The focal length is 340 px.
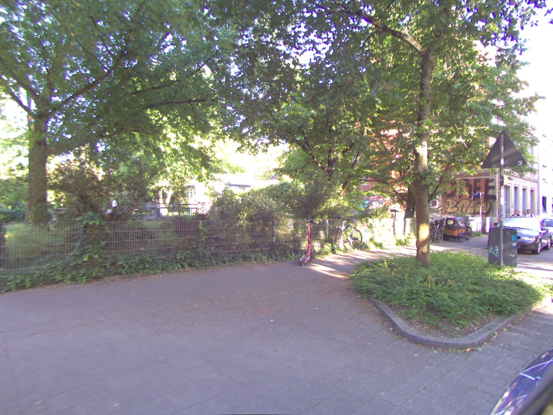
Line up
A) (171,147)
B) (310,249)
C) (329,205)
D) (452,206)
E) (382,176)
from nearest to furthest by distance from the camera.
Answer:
1. (310,249)
2. (329,205)
3. (171,147)
4. (382,176)
5. (452,206)

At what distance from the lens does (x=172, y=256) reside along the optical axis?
7916 mm

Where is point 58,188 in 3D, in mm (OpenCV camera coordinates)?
(-4470, -362, 6791)

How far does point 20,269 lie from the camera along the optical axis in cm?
603

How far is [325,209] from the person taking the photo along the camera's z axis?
44.8ft

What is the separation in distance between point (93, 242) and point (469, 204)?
25.1 m

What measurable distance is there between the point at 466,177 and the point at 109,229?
2484cm

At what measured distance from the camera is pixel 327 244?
11755 millimetres

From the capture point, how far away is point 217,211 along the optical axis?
9.23 meters

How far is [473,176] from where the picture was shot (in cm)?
2484

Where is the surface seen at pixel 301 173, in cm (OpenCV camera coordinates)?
(105, -143, 1484)

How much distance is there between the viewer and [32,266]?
6483mm

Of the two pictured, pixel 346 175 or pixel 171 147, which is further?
pixel 171 147

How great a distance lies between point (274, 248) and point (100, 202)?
4.82 m

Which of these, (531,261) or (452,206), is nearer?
(531,261)

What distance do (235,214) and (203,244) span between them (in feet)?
4.36

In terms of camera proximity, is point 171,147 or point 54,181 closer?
point 54,181

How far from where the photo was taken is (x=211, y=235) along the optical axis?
921 centimetres

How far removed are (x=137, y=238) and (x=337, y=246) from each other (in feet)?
21.4

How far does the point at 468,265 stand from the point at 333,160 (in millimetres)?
9580

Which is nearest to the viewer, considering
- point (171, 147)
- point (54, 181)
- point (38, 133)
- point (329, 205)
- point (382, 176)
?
point (54, 181)

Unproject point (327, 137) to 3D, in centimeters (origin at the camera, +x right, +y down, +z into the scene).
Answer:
(205, -272, 1397)

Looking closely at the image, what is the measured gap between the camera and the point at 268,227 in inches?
399
